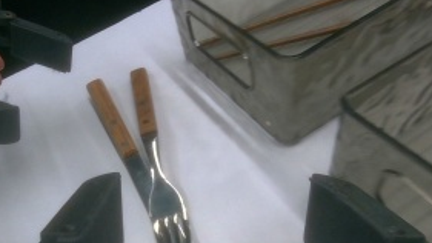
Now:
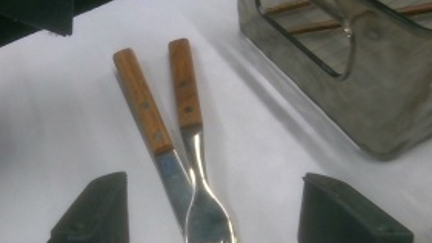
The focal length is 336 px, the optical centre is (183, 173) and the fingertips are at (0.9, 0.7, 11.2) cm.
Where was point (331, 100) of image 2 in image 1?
[249, 106]
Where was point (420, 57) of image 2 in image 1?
[286, 73]
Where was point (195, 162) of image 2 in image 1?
[153, 160]
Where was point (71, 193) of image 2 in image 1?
[63, 194]
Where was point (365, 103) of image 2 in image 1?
[269, 106]
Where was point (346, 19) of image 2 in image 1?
[243, 48]
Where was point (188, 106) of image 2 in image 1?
[146, 119]
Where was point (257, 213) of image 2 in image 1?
[201, 191]
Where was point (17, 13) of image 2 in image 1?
[29, 56]
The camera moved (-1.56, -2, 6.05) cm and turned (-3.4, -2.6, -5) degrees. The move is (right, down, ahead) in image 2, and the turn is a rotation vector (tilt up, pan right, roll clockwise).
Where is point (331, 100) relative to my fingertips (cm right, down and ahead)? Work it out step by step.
Same point in image 1: (249, 106)
Lens distortion: small
With the camera's turn undone = (249, 106) rotated by (3.4, 2.6, 5) degrees = (273, 91)
Shift in x = 273 - 331 = -58 px
Pixels from centre = 273 - 183 = 90 px
Depth = (focal length * move right - pixels from centre * move ahead) / shift = (336 * (-1.56) - 90 * 6.05) / (-58) = (-524.16 - 544.5) / (-58) = -1068.66 / (-58) = 18.4 cm
Right of the camera = (x - centre x) * depth / focal length = (331 - 183) * 18.4 / 336 = 8.1 cm
Down from the camera = (y - centre y) * depth / focal length = (100 - 173) * 18.4 / 336 = -4.0 cm
Offset = (right, down, depth) - fingertips = (8.1, -4.0, 18.4) - (0.9, 0.7, 11.2) = (7.2, -4.7, 7.2) cm
Would closing now pinch that exact spot? no
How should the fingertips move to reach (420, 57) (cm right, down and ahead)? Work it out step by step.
Same point in image 1: (286, 73)
Lens distortion: small
With the camera's turn undone = (286, 73) rotated by (3.4, 2.6, 5) degrees = (315, 60)
Shift in x = 315 - 420 = -105 px
Pixels from centre = 315 - 183 = 132 px
Depth = (focal length * move right - pixels from centre * move ahead) / shift = (336 * (-1.56) - 132 * 6.05) / (-105) = (-524.16 - 798.6) / (-105) = -1322.76 / (-105) = 12.6 cm
Right of the camera = (x - centre x) * depth / focal length = (420 - 183) * 12.6 / 336 = 8.9 cm
Down from the camera = (y - centre y) * depth / focal length = (57 - 173) * 12.6 / 336 = -4.3 cm
Offset = (right, down, depth) - fingertips = (8.9, -4.3, 12.6) - (0.9, 0.7, 11.2) = (8.0, -5.0, 1.4) cm
Would closing now pinch that exact spot? no
